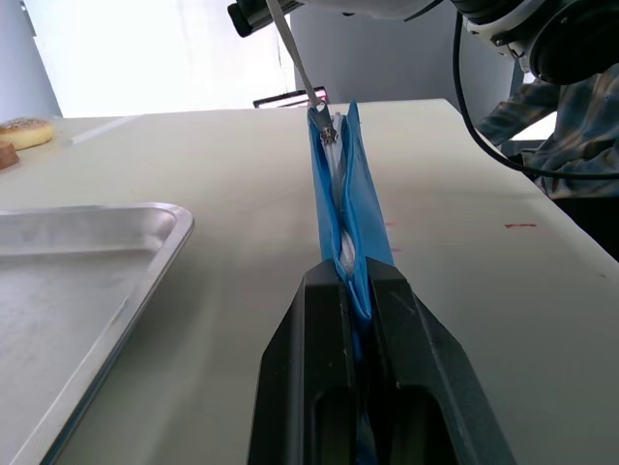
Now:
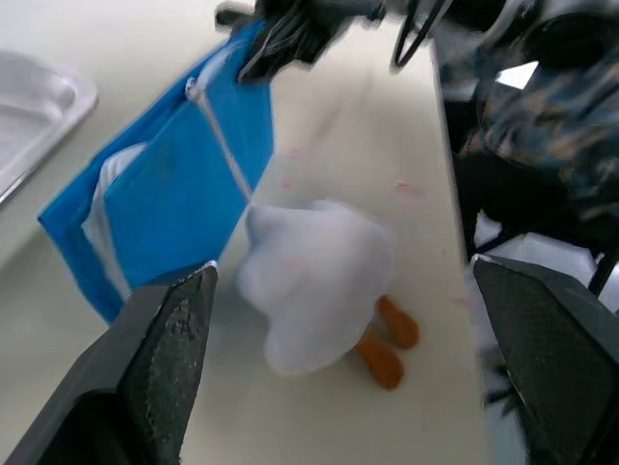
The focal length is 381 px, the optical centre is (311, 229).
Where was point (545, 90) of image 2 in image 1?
[578, 128]
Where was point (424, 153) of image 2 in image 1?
[517, 190]
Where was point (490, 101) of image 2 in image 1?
[526, 153]
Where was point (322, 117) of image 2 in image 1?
[400, 187]
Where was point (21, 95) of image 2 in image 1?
[125, 238]
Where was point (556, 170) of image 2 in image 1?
out of view
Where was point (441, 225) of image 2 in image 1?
[582, 246]
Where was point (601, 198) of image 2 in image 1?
out of view
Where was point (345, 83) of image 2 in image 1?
[405, 157]
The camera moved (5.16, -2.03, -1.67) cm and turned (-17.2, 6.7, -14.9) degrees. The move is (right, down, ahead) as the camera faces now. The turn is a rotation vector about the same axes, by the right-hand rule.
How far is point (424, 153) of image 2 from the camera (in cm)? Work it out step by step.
In image 1: (517, 190)
Lens distortion: small
Corrected for the turn = (517, 190) rotated by (17.2, -6.7, 14.9) degrees = (490, 125)
Shift in x = 490 - 424 = 66 px
Pixels from centre = 490 - 311 = 179 px
Depth = (focal length * move right - pixels from centre * move ahead) / shift = (381 * 5.16 - 179 * (-1.67)) / 66 = (1965.96 - (-298.93)) / 66 = 2264.89 / 66 = 34.3 cm
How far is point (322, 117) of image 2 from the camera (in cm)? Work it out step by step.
In image 1: (400, 187)
Lens distortion: small
Corrected for the turn = (400, 187) rotated by (17.2, -6.7, 14.9) degrees = (382, 88)
Shift in x = 382 - 322 = 60 px
Pixels from centre = 382 - 311 = 71 px
Depth = (focal length * move right - pixels from centre * move ahead) / shift = (381 * 5.16 - 71 * (-1.67)) / 60 = (1965.96 - (-118.57)) / 60 = 2084.53 / 60 = 34.7 cm
